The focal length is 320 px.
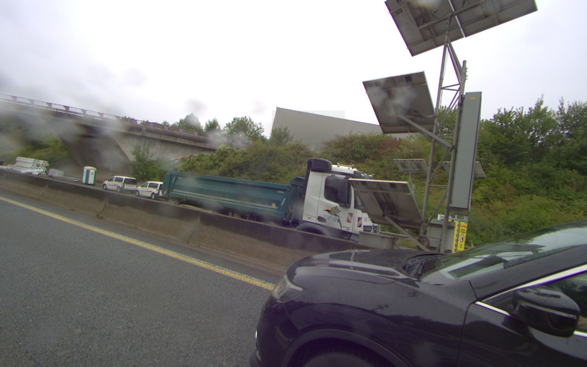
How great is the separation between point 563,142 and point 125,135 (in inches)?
2152

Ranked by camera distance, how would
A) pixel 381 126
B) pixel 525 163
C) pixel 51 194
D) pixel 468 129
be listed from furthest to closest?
pixel 525 163
pixel 51 194
pixel 381 126
pixel 468 129

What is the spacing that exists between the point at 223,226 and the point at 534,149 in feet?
116

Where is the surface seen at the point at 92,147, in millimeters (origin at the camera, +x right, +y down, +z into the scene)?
(-33253, -5793, 52097)

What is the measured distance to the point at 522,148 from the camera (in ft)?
97.1

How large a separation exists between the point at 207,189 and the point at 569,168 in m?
30.5

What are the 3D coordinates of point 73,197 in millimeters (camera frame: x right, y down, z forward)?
(-7486, 455, 10674)

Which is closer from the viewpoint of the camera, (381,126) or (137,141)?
(381,126)

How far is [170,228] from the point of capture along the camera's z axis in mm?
7991

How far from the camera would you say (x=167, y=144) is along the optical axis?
4882 cm

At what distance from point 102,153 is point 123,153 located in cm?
545

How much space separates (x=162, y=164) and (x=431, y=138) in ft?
146

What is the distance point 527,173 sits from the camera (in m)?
27.9

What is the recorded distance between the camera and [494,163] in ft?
98.5

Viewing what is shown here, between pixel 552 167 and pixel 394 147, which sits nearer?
pixel 552 167

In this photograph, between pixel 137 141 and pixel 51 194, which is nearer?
pixel 51 194

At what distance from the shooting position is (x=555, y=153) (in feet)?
94.6

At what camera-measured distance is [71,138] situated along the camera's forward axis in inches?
2150

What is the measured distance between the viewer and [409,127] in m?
7.37

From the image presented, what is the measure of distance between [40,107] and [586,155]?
65880 millimetres

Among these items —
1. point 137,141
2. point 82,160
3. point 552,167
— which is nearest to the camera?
point 552,167

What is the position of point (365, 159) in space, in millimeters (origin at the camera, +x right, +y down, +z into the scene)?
(9094, -2921, 40024)

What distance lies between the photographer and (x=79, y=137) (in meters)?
53.1
